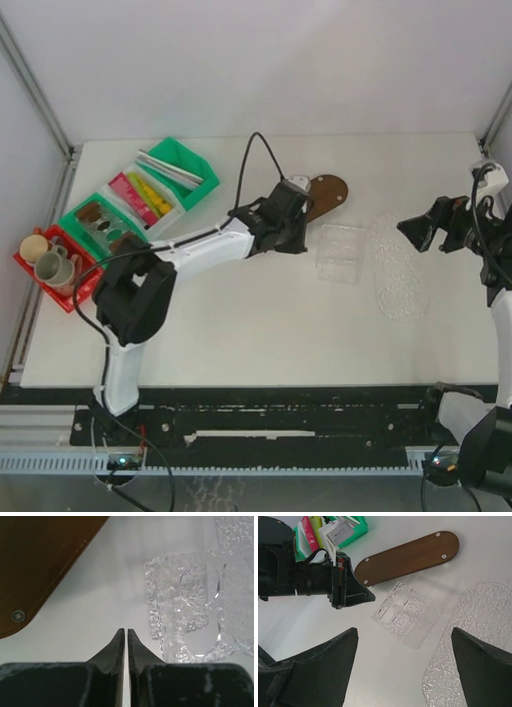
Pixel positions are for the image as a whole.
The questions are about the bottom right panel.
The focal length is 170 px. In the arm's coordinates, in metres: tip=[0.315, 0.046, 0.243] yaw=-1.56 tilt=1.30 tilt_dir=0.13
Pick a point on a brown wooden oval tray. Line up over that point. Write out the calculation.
Brown wooden oval tray: pixel (411, 555)
Spot straight below the gripper: (449, 660)
Error right in the image ≈ -0.070 m
Error up in the image ≈ 0.268 m
Image right, in the arm's axes = (cos(yaw), sin(yaw)) = (cos(-1.56), sin(-1.56)) = (0.011, -1.000)
Image up, in the arm's axes = (-sin(yaw), cos(yaw)) = (1.000, 0.011)
Move = error right × image right + error up × image up = -0.070 × (0.011, -1.000) + 0.268 × (1.000, 0.011) = (0.267, 0.073) m
New position = tip + move = (0.315, 0.046) + (0.267, 0.073) = (0.582, 0.119) m
Distance to move = √(0.267² + 0.073²) = 0.277 m
Lined up already (within 0.02 m)? 0.277 ≥ 0.02, so no
